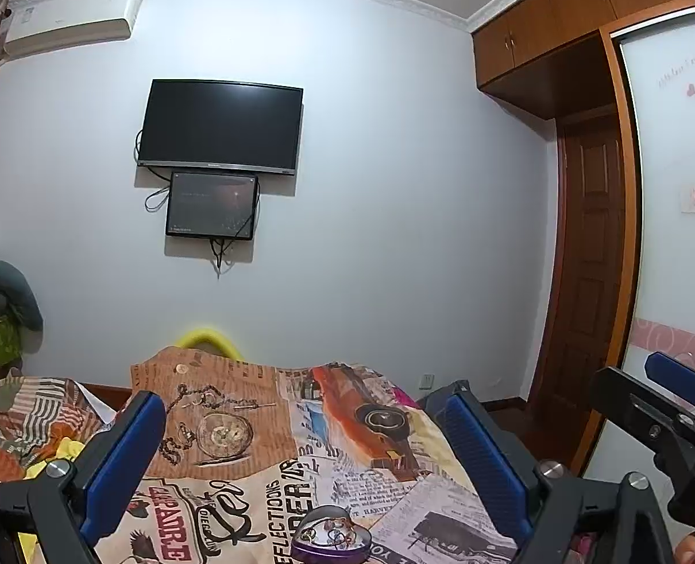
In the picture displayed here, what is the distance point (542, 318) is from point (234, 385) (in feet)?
6.651

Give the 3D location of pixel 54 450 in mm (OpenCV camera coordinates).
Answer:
(-741, 434, 592)

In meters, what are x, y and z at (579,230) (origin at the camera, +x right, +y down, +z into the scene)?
(1.433, -0.322, 1.817)

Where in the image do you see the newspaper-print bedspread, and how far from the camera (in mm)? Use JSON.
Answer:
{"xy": [247, 501], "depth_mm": 448}

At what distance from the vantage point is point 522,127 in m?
1.954

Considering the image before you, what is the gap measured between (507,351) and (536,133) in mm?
1461

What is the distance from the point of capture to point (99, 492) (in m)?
0.058

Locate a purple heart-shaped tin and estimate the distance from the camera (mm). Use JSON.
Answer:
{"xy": [331, 542], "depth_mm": 347}

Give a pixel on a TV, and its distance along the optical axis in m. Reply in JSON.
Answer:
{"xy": [221, 125], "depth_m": 1.371}

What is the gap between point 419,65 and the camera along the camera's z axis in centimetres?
169.5

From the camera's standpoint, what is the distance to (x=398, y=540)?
1.239 feet

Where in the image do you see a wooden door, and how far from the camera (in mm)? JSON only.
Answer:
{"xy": [586, 283], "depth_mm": 1746}

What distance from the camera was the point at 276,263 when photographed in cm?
158.6

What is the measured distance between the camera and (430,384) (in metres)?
1.936

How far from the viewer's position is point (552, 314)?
78.65 inches

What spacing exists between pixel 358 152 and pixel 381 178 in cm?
16.8

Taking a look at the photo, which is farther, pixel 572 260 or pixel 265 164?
pixel 572 260

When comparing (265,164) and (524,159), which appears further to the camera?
(524,159)

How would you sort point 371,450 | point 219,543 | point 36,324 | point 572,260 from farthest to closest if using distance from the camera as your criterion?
point 572,260, point 36,324, point 371,450, point 219,543

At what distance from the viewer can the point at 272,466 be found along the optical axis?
0.597 metres

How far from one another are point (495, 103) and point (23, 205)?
2701 mm
